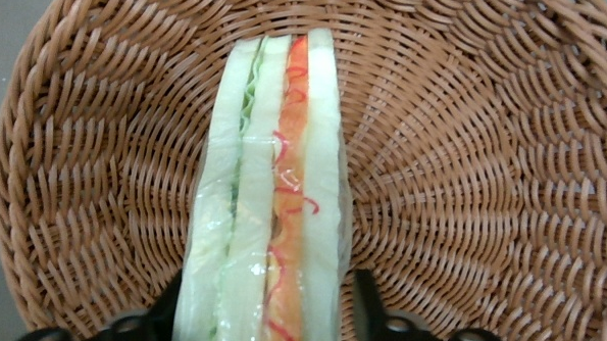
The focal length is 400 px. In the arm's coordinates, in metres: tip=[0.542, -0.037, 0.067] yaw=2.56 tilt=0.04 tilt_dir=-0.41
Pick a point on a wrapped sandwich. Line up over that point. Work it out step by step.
Wrapped sandwich: at (272, 236)
Spot straight below the gripper: (277, 285)
Error right in the picture ≈ 0.003 m
Error up in the picture ≈ 0.034 m
Picture right, in the arm's axes = (cos(yaw), sin(yaw)) = (cos(2.56), sin(2.56)) = (-0.836, 0.549)
Picture up, in the arm's axes = (-sin(yaw), cos(yaw)) = (-0.549, -0.836)
Move = error right · picture right + error up · picture up = 0.003 · (-0.836, 0.549) + 0.034 · (-0.549, -0.836) = (-0.021, -0.027) m
New position = tip + move = (0.542, -0.037) + (-0.021, -0.027) = (0.521, -0.064) m
Distance to move = √((-0.021)² + (-0.027)²) = 0.034 m
Lined up before moving (within 0.02 m)? 0.034 ≥ 0.02, so no
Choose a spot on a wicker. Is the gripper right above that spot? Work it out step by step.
Wicker: at (468, 163)
Spot straight below the gripper: (277, 285)
Error right in the picture ≈ 0.094 m
Error up in the picture ≈ 0.040 m
Picture right, in the arm's axes = (cos(yaw), sin(yaw)) = (cos(2.56), sin(2.56)) = (-0.836, 0.549)
Picture up, in the arm's axes = (-sin(yaw), cos(yaw)) = (-0.549, -0.836)
Move = error right · picture right + error up · picture up = 0.094 · (-0.836, 0.549) + 0.040 · (-0.549, -0.836) = (-0.101, 0.018) m
New position = tip + move = (0.542, -0.037) + (-0.101, 0.018) = (0.441, -0.019) m
Distance to move = √((-0.101)² + 0.018²) = 0.103 m
Lined up (within 0.02 m)? 0.103 ≥ 0.02, so no
